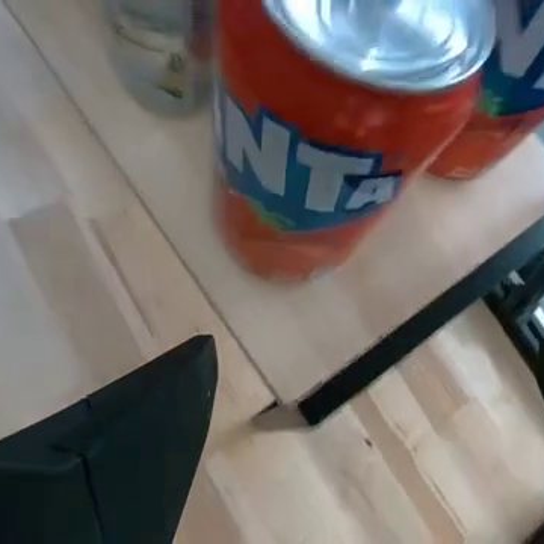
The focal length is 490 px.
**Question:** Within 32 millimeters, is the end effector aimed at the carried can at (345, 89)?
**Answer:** no

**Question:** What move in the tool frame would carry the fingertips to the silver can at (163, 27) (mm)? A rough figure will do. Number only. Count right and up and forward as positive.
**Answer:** -72, 76, 91

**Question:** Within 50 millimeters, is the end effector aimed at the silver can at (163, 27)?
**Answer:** no

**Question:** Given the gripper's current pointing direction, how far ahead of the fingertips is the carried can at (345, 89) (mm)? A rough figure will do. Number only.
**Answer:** 14

